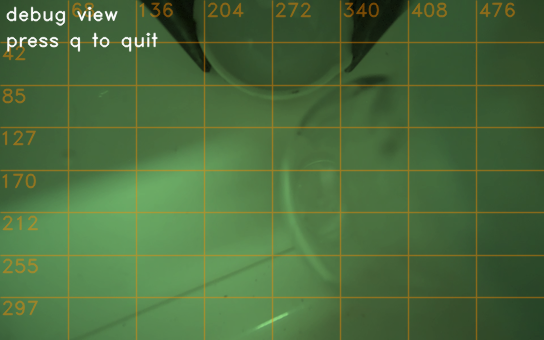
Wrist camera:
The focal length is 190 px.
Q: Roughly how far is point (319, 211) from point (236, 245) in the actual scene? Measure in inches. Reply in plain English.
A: Looks like 1.5 inches.
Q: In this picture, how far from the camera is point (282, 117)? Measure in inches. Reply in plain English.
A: About 3.7 inches from the camera.
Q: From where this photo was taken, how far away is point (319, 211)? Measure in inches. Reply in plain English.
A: Maybe 3.4 inches.
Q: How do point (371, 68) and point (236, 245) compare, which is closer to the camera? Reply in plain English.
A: Should be point (236, 245).
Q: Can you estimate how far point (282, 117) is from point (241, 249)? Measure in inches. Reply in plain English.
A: Approximately 2.4 inches.
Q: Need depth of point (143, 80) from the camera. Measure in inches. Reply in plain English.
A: Roughly 3.6 inches.
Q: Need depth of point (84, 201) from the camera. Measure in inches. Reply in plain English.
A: It's roughly 3.1 inches from the lens.
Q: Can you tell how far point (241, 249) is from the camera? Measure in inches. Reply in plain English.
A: 3.2 inches, roughly.
